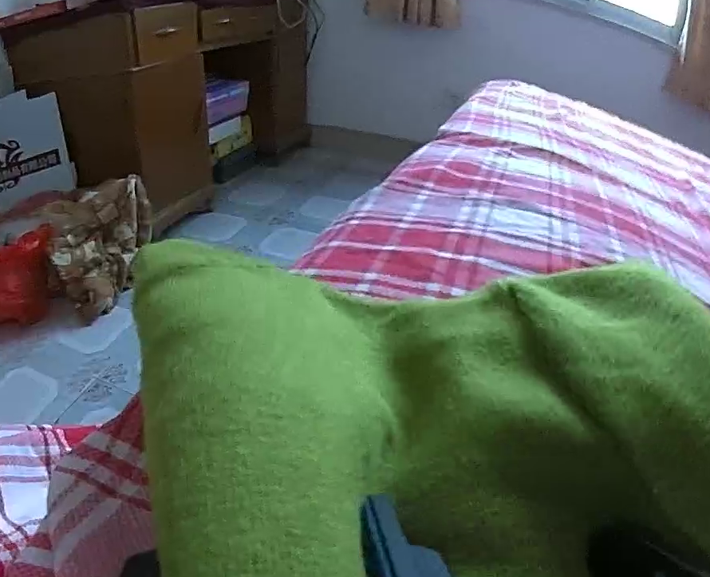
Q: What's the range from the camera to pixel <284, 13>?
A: 5.7ft.
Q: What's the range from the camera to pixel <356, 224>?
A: 1.2ft.
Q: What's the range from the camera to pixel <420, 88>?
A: 6.6ft.
